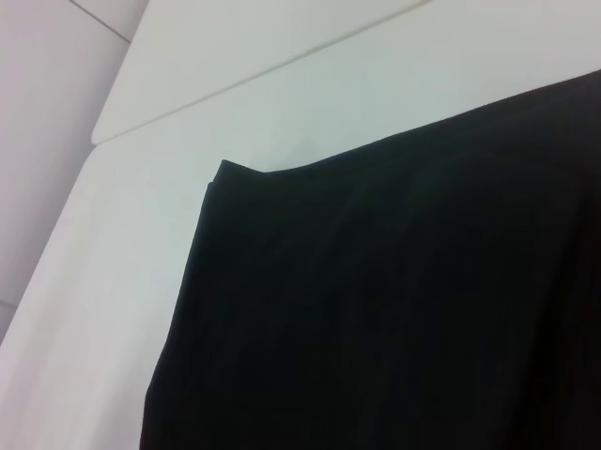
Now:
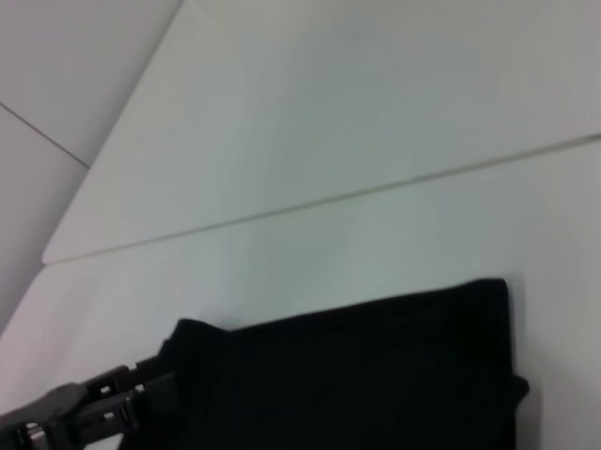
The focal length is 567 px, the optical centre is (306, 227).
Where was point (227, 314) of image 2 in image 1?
[297, 153]
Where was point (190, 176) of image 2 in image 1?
[240, 23]
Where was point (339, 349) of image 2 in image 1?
[441, 163]
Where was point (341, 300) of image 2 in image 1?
[439, 111]
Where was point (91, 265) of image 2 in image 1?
[142, 135]
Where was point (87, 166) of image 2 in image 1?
[128, 42]
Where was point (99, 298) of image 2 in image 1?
[153, 164]
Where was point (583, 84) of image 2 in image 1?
out of view
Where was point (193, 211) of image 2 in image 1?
[248, 57]
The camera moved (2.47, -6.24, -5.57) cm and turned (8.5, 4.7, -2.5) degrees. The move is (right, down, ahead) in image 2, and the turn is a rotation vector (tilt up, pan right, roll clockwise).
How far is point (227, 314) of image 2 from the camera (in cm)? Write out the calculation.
Match in image 1: (297, 153)
Lens distortion: small
With the camera's turn undone = (297, 153) rotated by (-8.5, -4.7, 2.5) degrees = (252, 236)
Parallax in y = 236 - 314 = -78 px
Pixels from centre = 236 - 227 = 9 px
Depth = (focal length * move down - pixels from centre * move ahead) / parallax = (567 * (-6.24) - 9 * (-5.57)) / (-78) = (-3538.08 - (-50.13)) / (-78) = -3487.95 / (-78) = 44.7 cm
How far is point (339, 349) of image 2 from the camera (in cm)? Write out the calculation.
Match in image 1: (441, 163)
Lens distortion: small
With the camera's turn undone = (441, 163) rotated by (-8.5, -4.7, 2.5) degrees = (393, 253)
Parallax in y = 253 - 349 = -96 px
Pixels from centre = 253 - 227 = 26 px
Depth = (focal length * move down - pixels from centre * move ahead) / parallax = (567 * (-6.24) - 26 * (-5.57)) / (-96) = (-3538.08 - (-144.82)) / (-96) = -3393.26 / (-96) = 35.3 cm
